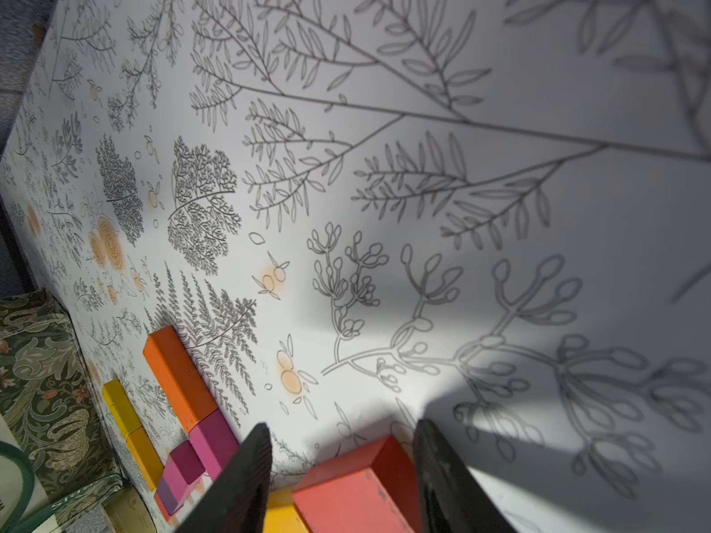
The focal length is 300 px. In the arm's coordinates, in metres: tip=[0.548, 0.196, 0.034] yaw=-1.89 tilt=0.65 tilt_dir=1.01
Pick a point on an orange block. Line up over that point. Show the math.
Orange block: at (192, 402)
Going straight down, the gripper lands at: (370, 405)
Error right in the image: about -0.116 m
Error up in the image: about -0.052 m
Image right, in the arm's axes = (cos(yaw), sin(yaw)) = (cos(-1.89), sin(-1.89)) = (-0.314, -0.949)
Image up, in the arm's axes = (-sin(yaw), cos(yaw)) = (0.949, -0.314)
Move = error right * image right + error up * image up = -0.116 * (-0.314, -0.949) + (-0.052) * (0.949, -0.314) = (-0.013, 0.126) m
Goal = tip + move = (0.548, 0.196) + (-0.013, 0.126) = (0.535, 0.322) m
Distance to move = sqrt((-0.013)^2 + 0.126^2) = 0.127 m
Lined up before the move (within 0.02 m)? 0.127 >= 0.02, so no
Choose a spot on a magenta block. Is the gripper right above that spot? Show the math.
Magenta block: at (213, 439)
Going straight down, the gripper lands at: (370, 405)
Error right in the image: about -0.098 m
Error up in the image: about -0.067 m
Image right, in the arm's axes = (cos(yaw), sin(yaw)) = (cos(-1.89), sin(-1.89)) = (-0.314, -0.949)
Image up, in the arm's axes = (-sin(yaw), cos(yaw)) = (0.949, -0.314)
Move = error right * image right + error up * image up = -0.098 * (-0.314, -0.949) + (-0.067) * (0.949, -0.314) = (-0.033, 0.114) m
Goal = tip + move = (0.548, 0.196) + (-0.033, 0.114) = (0.515, 0.310) m
Distance to move = sqrt((-0.033)^2 + 0.114^2) = 0.119 m
Lined up (within 0.02 m)? 0.119 >= 0.02, so no
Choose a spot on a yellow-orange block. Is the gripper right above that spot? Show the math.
Yellow-orange block: at (115, 396)
Going straight down, the gripper lands at: (370, 405)
Error right in the image: about -0.315 m
Error up in the image: about -0.153 m, ignoring height (the point only appears above the landing spot because of the viewpoint)
Image right, in the arm's axes = (cos(yaw), sin(yaw)) = (cos(-1.89), sin(-1.89)) = (-0.314, -0.949)
Image up, in the arm's axes = (-sin(yaw), cos(yaw)) = (0.949, -0.314)
Move = error right * image right + error up * image up = -0.315 * (-0.314, -0.949) + (-0.153) * (0.949, -0.314) = (-0.046, 0.347) m
Goal = tip + move = (0.548, 0.196) + (-0.046, 0.347) = (0.502, 0.543) m
Distance to move = sqrt((-0.046)^2 + 0.347^2) = 0.350 m
Lined up (within 0.02 m)? 0.350 >= 0.02, so no
